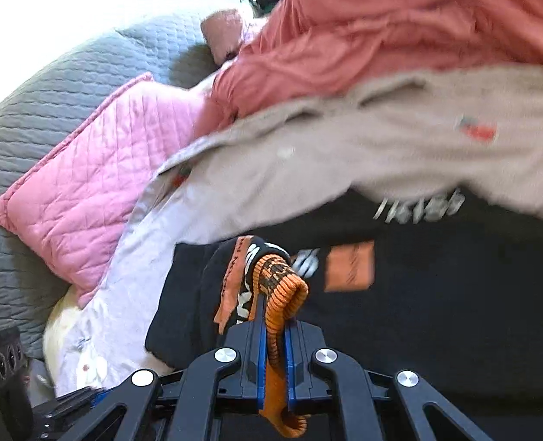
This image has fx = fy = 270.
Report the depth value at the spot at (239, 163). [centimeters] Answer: 49.6 centimeters
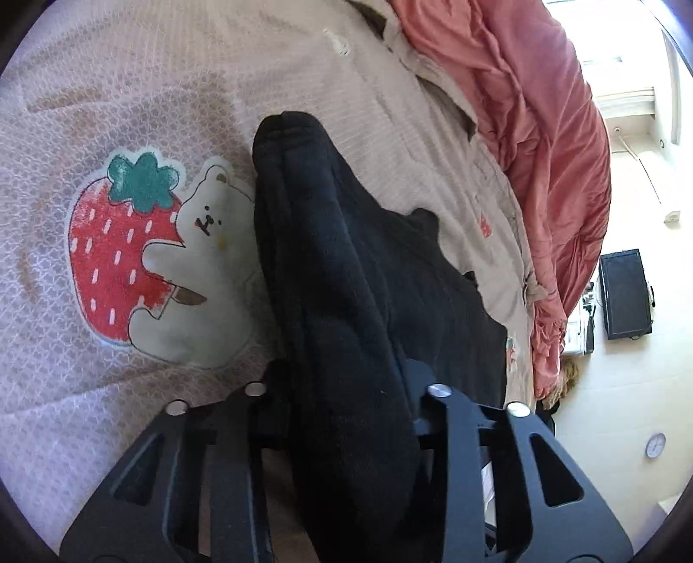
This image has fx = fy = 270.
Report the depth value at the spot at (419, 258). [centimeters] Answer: 17.9 centimeters
